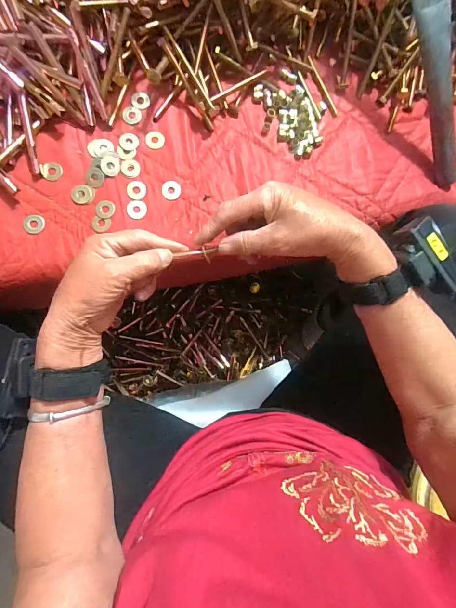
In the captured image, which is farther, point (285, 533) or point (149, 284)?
point (149, 284)

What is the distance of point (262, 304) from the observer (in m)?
0.73

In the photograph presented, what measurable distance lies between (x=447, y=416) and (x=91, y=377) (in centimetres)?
31.4

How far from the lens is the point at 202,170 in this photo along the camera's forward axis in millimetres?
403

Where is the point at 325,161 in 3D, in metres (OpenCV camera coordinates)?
(0.123, -0.180, 0.427)

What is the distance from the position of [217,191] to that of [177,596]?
0.37 metres

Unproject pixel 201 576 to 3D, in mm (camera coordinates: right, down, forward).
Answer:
(-18, 185, 240)

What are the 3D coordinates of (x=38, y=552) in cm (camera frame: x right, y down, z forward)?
(-14.6, 19.1, 26.9)

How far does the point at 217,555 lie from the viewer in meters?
0.25

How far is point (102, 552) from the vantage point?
11.46 inches

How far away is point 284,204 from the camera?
0.29 m

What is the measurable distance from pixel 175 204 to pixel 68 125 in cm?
15.0

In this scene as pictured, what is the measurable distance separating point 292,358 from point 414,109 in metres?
0.53

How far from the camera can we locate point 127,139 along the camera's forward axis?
39.3 centimetres

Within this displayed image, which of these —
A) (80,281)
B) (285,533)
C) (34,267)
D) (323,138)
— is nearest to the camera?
(285,533)

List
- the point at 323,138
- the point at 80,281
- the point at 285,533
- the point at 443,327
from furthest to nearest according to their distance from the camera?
the point at 323,138 → the point at 443,327 → the point at 80,281 → the point at 285,533

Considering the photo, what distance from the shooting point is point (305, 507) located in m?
0.27

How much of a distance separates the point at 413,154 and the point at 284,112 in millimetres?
178

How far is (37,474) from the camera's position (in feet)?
0.91

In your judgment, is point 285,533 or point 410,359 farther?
point 410,359

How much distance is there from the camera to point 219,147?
1.344 ft

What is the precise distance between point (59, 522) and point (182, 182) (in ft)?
1.15

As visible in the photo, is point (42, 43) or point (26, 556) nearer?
point (26, 556)
